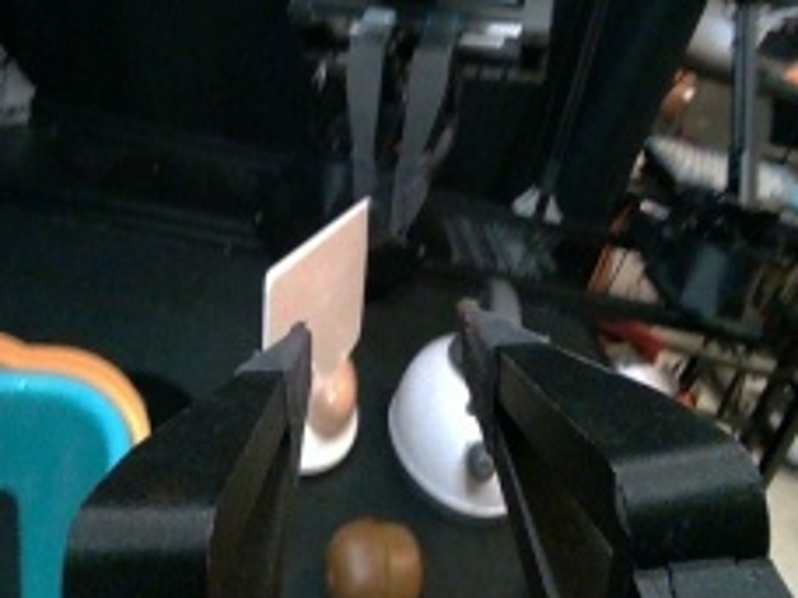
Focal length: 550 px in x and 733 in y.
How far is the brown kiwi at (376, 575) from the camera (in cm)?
36.9
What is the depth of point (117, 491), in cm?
7.6
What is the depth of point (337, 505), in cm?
41.9
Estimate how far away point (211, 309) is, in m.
0.535
